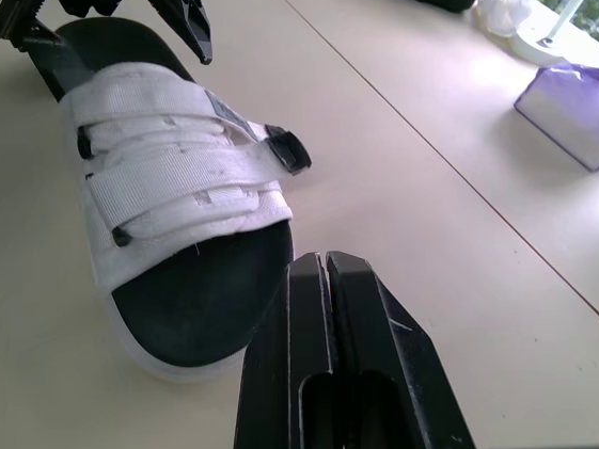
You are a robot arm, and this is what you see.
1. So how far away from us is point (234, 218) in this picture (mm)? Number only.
196
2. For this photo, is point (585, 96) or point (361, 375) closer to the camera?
point (361, 375)
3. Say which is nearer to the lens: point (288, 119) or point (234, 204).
point (234, 204)
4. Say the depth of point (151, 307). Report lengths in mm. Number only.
173
